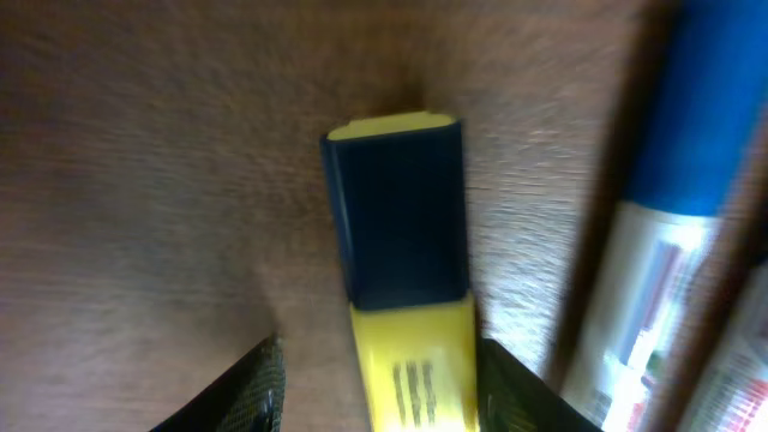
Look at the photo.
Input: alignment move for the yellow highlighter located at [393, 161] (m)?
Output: right 0.002 metres / up 0.052 metres
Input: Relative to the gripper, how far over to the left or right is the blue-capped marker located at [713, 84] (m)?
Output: right 0.056 metres
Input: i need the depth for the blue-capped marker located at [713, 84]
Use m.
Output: 0.065 metres
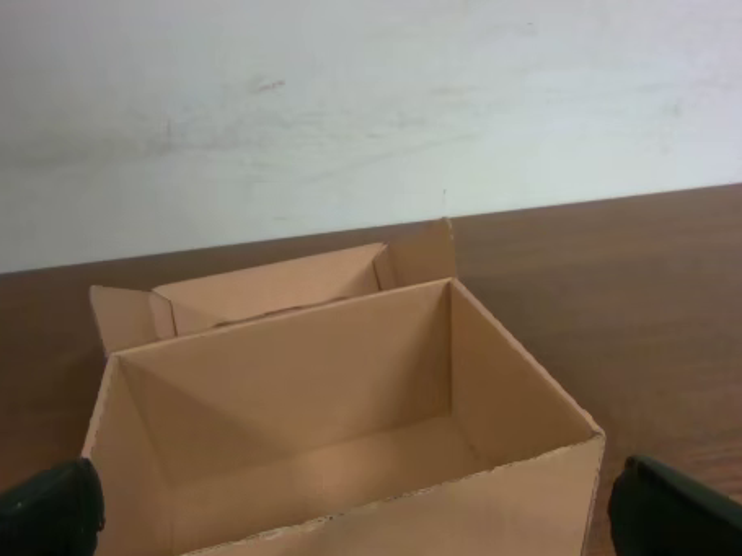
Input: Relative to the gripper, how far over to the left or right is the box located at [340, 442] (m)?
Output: left 0.016 metres
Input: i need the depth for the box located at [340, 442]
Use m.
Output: 0.335 metres
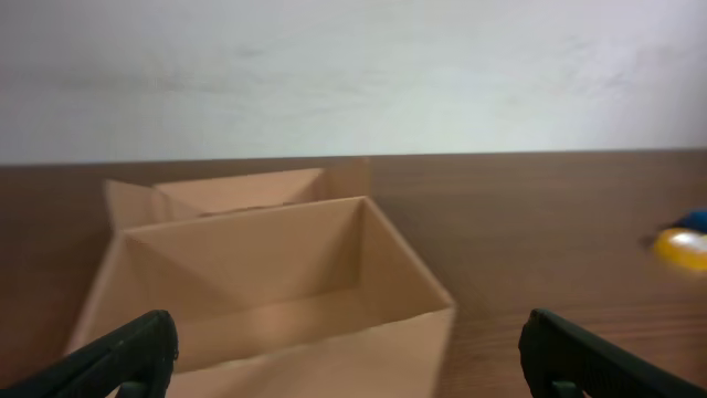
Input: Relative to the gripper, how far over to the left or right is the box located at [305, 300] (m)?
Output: left 0.046 metres
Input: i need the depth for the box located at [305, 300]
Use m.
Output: 0.335 metres
